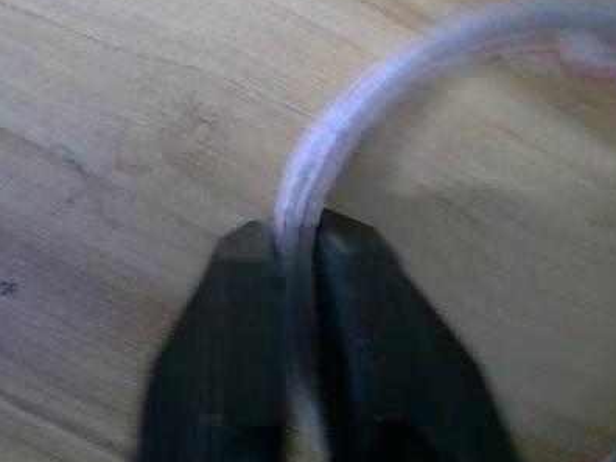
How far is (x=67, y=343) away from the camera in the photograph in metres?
0.103

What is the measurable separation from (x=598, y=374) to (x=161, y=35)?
0.099 m

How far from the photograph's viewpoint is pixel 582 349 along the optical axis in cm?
11.8

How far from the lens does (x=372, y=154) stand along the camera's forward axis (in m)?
0.109

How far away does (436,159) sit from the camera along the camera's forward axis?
111mm

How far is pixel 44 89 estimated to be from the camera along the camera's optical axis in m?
0.101

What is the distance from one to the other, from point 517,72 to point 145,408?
86 mm

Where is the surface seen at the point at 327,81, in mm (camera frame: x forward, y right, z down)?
(106, 3, -26)

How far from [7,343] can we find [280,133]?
2.37 inches

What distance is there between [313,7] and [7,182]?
6.1 centimetres

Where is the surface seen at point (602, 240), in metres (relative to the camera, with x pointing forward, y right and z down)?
(0.117, 0.052, 0.001)

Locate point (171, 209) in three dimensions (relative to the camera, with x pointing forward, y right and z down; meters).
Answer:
(0.104, -0.024, -0.004)

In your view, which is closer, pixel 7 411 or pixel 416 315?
pixel 416 315

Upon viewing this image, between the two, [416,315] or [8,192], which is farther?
[8,192]

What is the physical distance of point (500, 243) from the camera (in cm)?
11.4

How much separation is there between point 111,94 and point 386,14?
5.0cm

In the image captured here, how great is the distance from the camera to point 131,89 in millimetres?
102

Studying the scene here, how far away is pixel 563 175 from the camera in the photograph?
115mm

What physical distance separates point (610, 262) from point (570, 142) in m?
0.023

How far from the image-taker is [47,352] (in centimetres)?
10.3
